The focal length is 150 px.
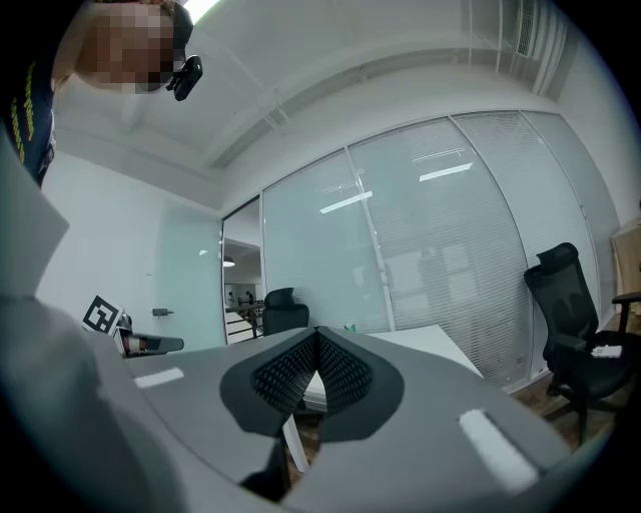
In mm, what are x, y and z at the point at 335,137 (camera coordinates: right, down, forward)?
(165, -1255, 1387)

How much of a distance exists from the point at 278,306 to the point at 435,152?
1822mm

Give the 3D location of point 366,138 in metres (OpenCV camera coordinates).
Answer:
(0.446, -1.111, 1.211)

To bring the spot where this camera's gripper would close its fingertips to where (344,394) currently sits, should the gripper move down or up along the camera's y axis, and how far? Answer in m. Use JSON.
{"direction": "down", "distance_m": 0.028}

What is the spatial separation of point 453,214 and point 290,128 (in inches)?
86.34

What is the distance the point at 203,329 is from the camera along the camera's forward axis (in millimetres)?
1470

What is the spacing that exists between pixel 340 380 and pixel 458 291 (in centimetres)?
112.4

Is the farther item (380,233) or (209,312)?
(209,312)

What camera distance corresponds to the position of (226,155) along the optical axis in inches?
85.79

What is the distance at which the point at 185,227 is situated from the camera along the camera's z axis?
1556mm

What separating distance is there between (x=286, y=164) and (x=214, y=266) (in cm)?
164.8

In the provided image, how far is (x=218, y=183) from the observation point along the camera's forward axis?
2300 mm

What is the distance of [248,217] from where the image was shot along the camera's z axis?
2.068 meters

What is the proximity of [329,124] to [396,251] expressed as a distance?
1.642 metres

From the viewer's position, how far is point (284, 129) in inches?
70.63

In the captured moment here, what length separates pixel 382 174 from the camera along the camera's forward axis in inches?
43.43

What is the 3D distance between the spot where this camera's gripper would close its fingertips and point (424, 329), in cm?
98.4

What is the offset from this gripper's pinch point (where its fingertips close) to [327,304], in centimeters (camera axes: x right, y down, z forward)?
(6.4, 33.9, 104.4)

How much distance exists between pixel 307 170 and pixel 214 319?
2129 mm

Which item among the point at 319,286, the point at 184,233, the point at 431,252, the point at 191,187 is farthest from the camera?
the point at 191,187

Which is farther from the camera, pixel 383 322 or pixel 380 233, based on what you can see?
pixel 380 233

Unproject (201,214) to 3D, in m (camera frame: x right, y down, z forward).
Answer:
(-1.678, -0.560, 1.796)

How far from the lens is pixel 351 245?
1.137 m

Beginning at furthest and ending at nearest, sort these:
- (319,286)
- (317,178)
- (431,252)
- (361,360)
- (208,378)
(317,178), (319,286), (431,252), (361,360), (208,378)

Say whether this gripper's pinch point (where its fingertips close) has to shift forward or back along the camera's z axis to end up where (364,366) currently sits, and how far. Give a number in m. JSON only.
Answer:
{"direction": "back", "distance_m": 0.046}

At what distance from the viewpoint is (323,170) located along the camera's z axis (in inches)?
53.98

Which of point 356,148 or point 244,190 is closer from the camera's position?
point 356,148
